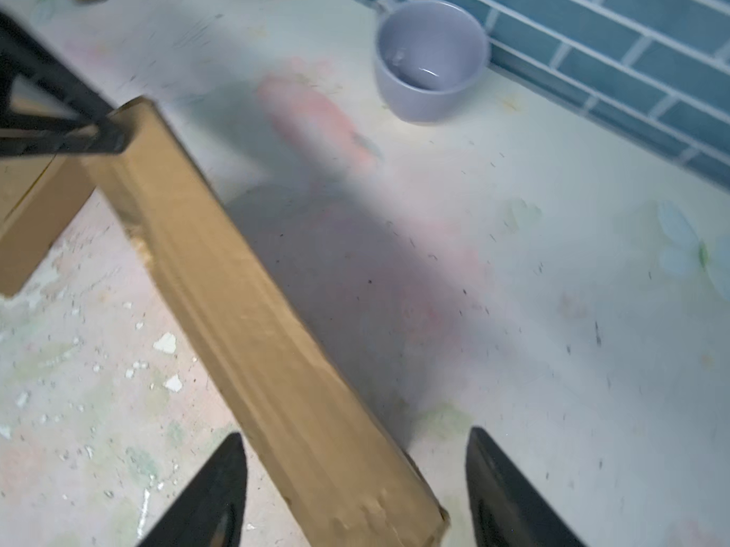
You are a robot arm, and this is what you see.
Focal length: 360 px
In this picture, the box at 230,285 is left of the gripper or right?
left
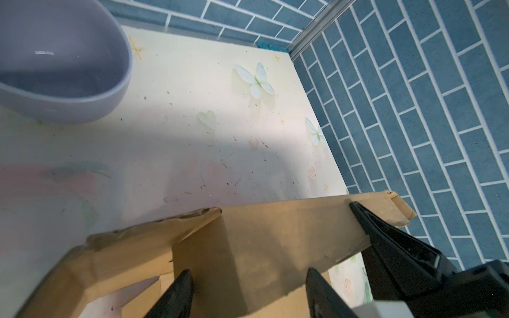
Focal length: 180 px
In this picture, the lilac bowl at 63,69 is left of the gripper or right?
left
